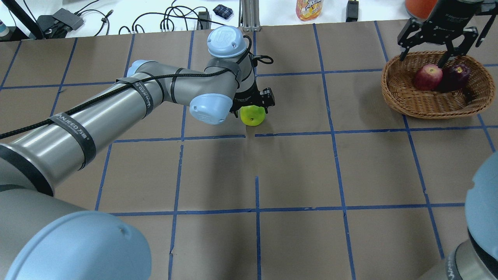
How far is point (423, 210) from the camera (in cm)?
76.6
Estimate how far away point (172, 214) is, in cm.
79.7
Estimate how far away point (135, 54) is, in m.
1.054
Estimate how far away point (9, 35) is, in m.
1.155
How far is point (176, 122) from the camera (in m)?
0.922
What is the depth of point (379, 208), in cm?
76.9
